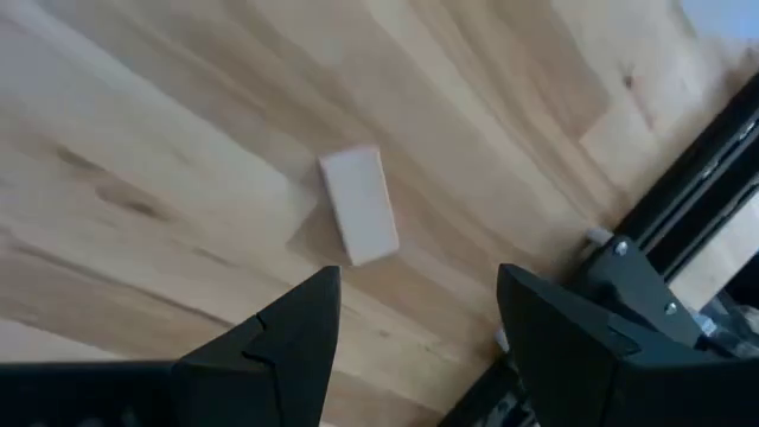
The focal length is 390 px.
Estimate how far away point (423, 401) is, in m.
0.311
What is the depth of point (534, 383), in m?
0.085
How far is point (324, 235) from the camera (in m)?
0.224
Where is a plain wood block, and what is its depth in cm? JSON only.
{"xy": [351, 167], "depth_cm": 20.0}
